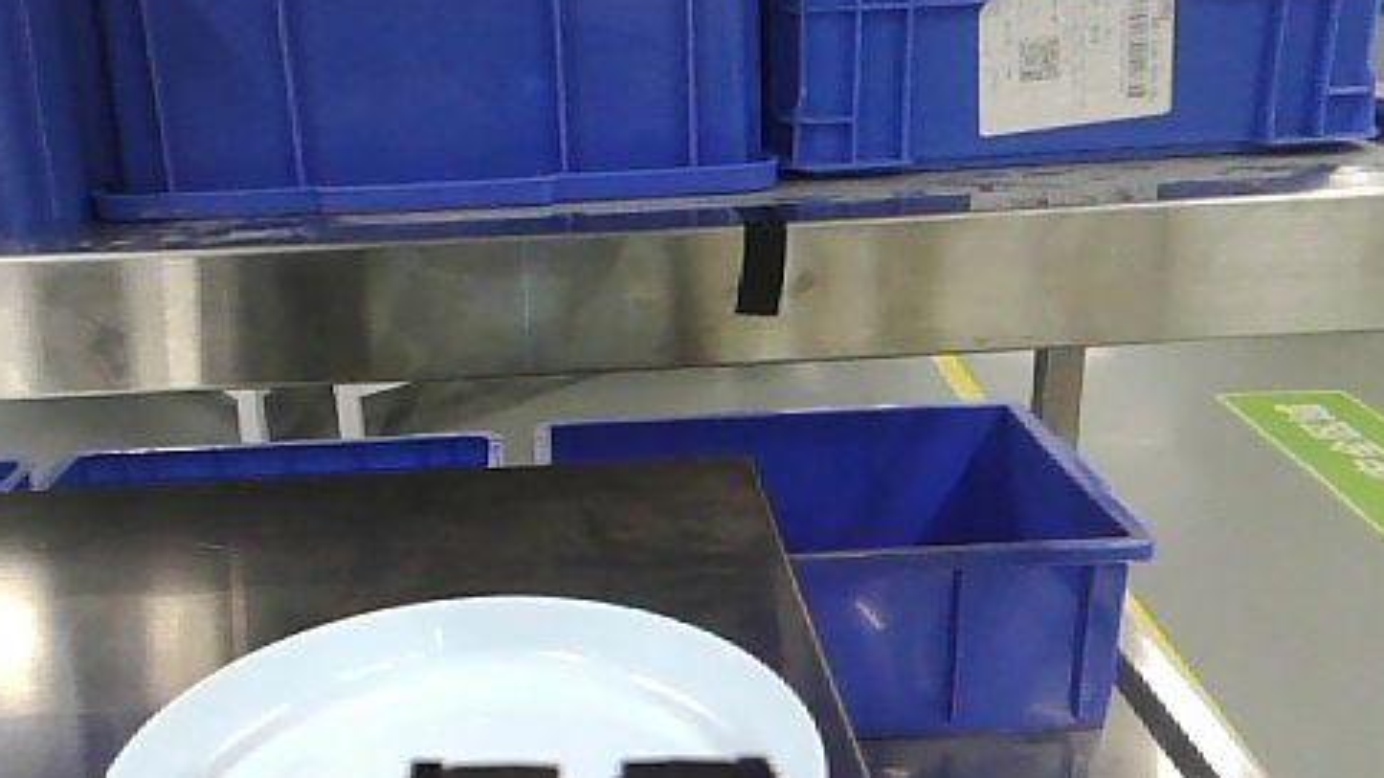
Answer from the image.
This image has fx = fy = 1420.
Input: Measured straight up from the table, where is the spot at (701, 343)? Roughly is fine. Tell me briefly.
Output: It's 54 mm up.
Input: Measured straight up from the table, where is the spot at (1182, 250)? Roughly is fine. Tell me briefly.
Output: Its height is 85 mm.
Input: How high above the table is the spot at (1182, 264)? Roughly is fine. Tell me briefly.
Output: Its height is 79 mm.
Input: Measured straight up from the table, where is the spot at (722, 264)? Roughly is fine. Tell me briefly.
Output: Its height is 88 mm.
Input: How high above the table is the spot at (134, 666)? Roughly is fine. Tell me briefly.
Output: Its height is 0 mm.
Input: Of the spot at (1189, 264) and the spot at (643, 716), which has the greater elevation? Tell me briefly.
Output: The spot at (1189, 264) is higher.
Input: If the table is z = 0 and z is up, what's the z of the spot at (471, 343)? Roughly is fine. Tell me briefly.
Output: Its height is 60 mm.
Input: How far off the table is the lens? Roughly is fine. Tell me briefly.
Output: It's 226 mm up.
